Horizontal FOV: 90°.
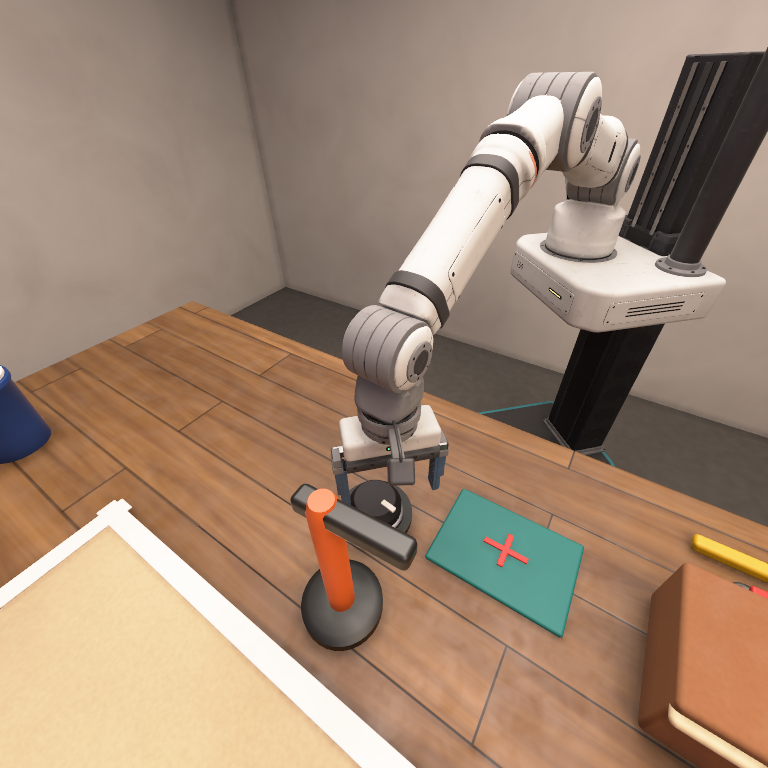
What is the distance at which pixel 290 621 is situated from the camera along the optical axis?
460 millimetres

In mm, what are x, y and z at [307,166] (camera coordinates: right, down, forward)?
(-450, -1281, 2233)

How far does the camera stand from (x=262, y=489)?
608 millimetres

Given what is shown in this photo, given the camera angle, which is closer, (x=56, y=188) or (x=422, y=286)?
(x=422, y=286)

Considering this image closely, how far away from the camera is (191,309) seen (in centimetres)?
108.1

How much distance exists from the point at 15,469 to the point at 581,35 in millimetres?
2004

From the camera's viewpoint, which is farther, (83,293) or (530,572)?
(83,293)

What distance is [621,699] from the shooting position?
1.307 feet

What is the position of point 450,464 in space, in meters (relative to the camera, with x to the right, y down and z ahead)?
(0.112, 0.136, 0.640)

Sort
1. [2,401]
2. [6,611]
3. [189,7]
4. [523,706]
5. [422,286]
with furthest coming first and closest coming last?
[189,7] → [2,401] → [6,611] → [523,706] → [422,286]

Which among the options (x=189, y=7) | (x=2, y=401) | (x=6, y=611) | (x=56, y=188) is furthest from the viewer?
(x=189, y=7)

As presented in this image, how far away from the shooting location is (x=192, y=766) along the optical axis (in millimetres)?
357

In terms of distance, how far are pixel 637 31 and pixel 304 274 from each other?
6.869ft

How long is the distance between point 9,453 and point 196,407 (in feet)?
0.971

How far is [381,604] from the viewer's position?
0.460 metres

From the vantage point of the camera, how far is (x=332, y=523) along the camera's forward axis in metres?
0.320

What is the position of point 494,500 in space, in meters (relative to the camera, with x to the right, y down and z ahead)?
(0.170, 0.180, 0.585)

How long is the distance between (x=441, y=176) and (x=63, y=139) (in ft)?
5.405

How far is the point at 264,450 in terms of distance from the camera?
2.200ft

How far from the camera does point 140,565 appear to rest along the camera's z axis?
0.504m

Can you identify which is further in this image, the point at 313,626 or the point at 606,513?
the point at 606,513

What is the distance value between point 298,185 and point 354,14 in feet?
2.889

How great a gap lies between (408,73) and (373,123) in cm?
27.2
